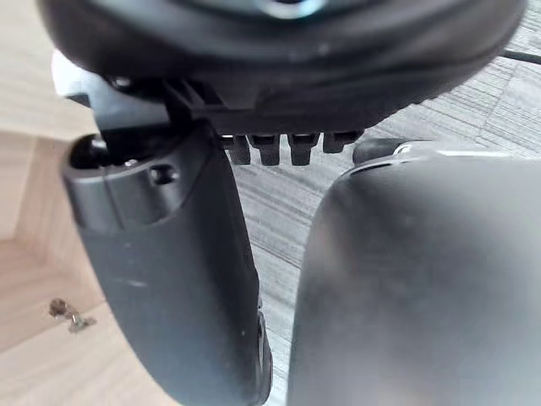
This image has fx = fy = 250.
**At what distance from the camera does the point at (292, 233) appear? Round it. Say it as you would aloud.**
Sixty-two centimetres

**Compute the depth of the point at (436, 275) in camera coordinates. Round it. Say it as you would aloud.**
Six centimetres

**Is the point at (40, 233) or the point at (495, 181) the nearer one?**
The point at (495, 181)

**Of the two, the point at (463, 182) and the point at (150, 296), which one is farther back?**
The point at (463, 182)

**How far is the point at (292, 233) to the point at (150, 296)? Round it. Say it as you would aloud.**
Fifty-seven centimetres

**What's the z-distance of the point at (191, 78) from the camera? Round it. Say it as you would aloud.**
Five centimetres

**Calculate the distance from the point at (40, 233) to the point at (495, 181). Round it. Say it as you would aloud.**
Ninety-four centimetres

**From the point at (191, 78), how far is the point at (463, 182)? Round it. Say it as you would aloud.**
Ten centimetres

